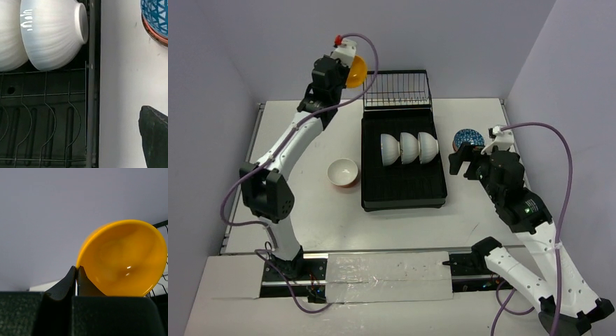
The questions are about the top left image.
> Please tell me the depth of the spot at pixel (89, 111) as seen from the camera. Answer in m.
0.346 meters
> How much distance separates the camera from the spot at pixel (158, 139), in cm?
11.8 centimeters
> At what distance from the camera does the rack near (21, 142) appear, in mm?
407 millimeters
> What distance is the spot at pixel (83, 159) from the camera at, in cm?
37.9 centimeters
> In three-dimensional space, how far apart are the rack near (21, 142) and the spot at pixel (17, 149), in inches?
0.5 inches
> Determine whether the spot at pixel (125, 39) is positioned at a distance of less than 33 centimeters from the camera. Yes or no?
No
